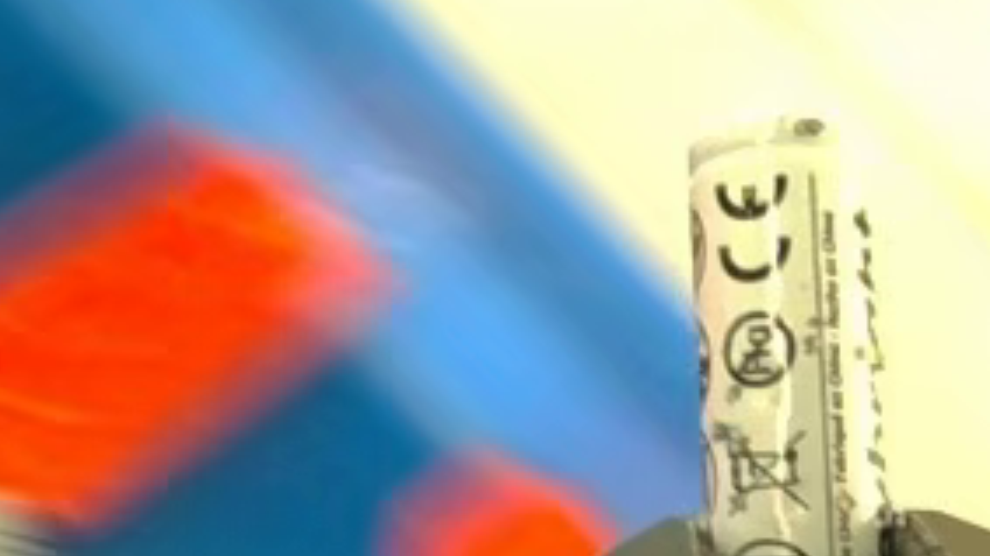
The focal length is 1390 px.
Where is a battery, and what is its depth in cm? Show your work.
Position in the image: (788, 428)
Endpoints: (704, 450), (879, 441)
Size in the image = √((879 − 704)² + (450 − 441)²) = 175 px
Actual size ≈ 1.3 cm
Distance = focal length × actual size / size in the image = 1390 × 1.3 / 175 = 10.3 cm
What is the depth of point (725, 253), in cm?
10.4
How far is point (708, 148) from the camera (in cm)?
10.8
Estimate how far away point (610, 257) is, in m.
0.230
